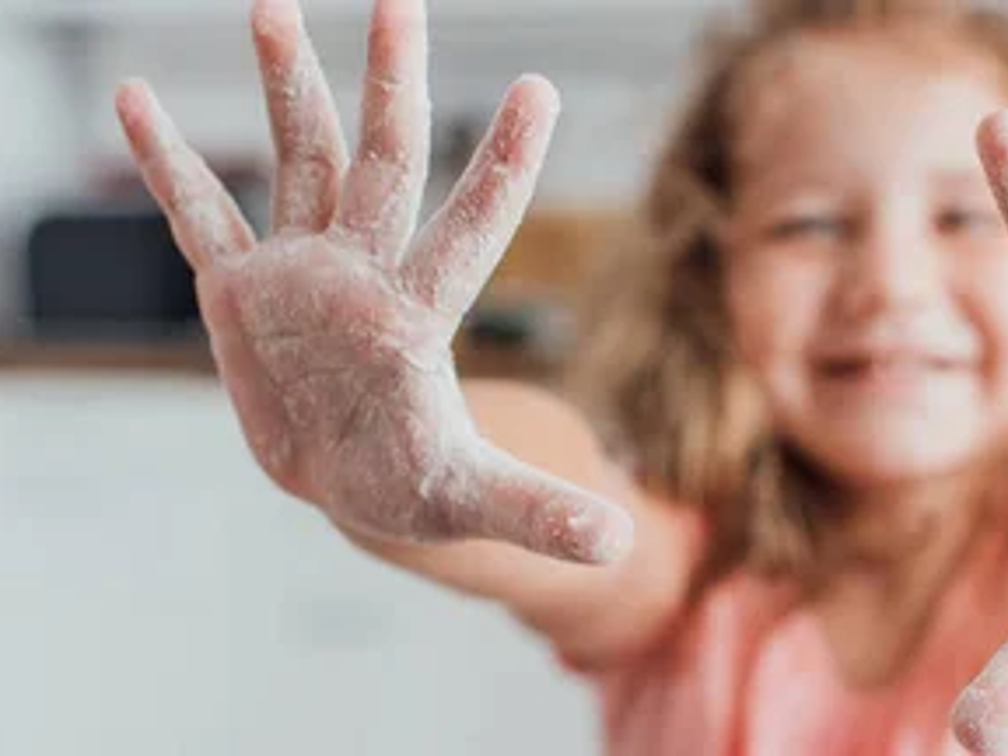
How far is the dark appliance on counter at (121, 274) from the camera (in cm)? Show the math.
Endpoints: (23, 273), (193, 274)
Real span ~ 15.7 cm
Apparent span = sqrt((193 - 23)**2 + (274 - 273)**2) = 170 px
Focal length ~ 1680 px
Distance = focal length * real span / apparent span = 1680 * 15.7 / 170 = 155.2 cm
